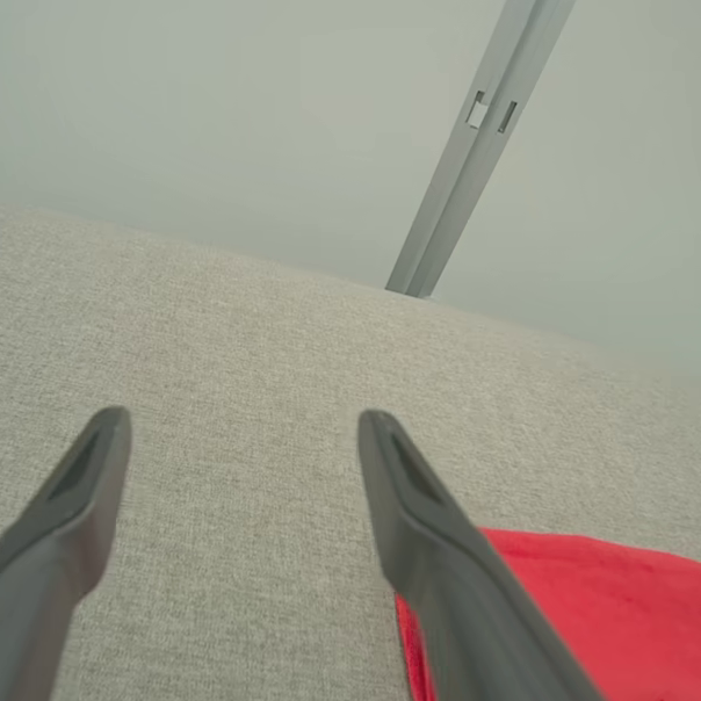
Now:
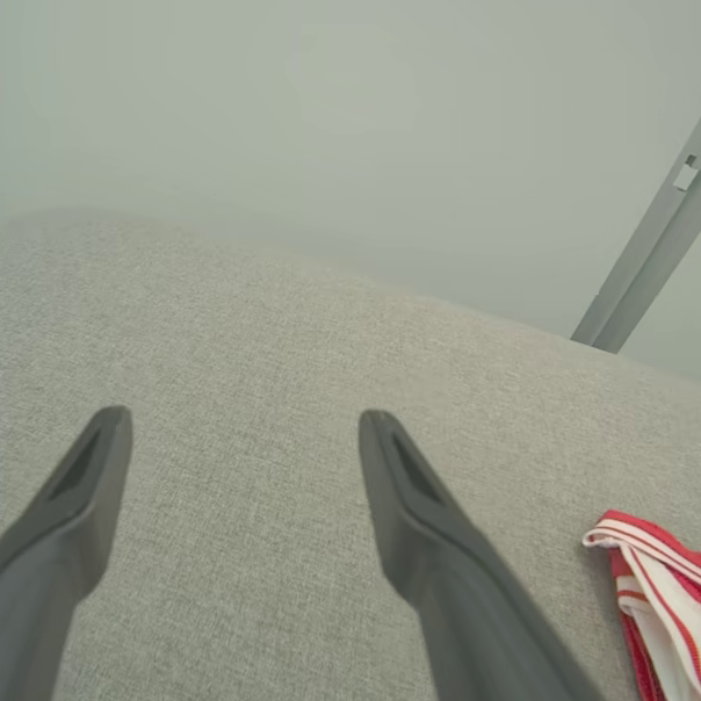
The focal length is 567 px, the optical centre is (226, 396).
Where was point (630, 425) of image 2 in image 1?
[422, 374]
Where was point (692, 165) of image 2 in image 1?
[481, 101]
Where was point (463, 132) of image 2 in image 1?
[259, 72]
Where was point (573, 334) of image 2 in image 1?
[390, 279]
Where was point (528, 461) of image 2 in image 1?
[308, 433]
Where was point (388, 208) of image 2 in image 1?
[192, 158]
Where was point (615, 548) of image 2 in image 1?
hidden
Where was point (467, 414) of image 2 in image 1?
[243, 386]
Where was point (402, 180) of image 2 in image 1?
[202, 127]
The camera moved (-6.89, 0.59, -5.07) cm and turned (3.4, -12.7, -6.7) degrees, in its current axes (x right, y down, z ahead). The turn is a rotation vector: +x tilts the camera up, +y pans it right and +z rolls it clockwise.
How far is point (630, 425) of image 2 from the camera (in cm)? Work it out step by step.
Match in image 1: (422, 374)
Lens distortion: too large to triangulate
Depth by eye ≈ 35.3 cm
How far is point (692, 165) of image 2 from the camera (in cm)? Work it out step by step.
Match in image 1: (481, 101)
Lens distortion: too large to triangulate
Depth by eye ≈ 63.3 cm
